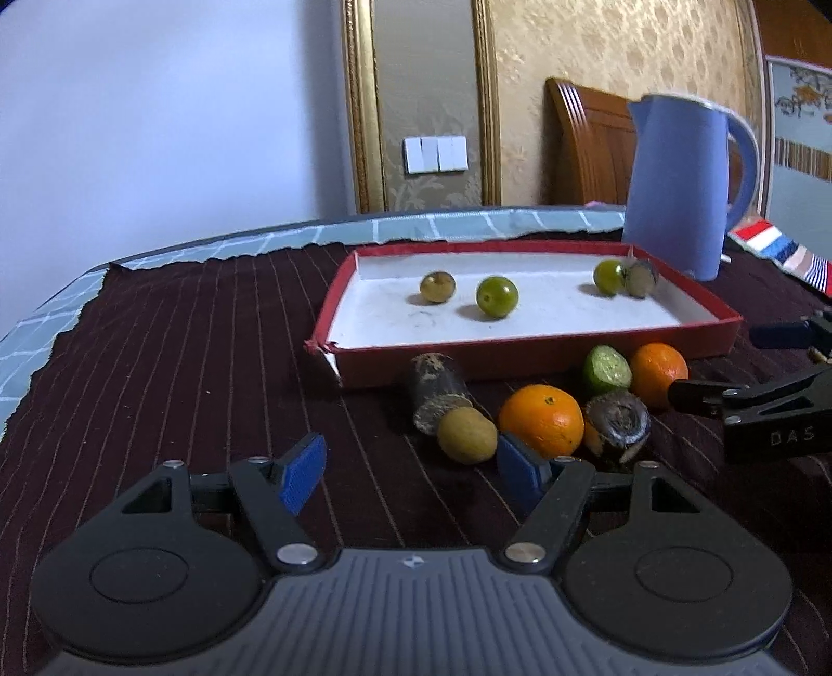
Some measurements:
farther from camera (the wooden headboard vs the red-rimmed tray): The wooden headboard.
dist the wooden headboard at 596,148 to the red-rimmed tray at 377,322: 110.1cm.
nearer the camera, the small brown round fruit at 466,435 or the dark striped cloth: The small brown round fruit.
the small brown round fruit at 466,435 ↔ the dark striped cloth at 189,362 distance: 23.3cm.
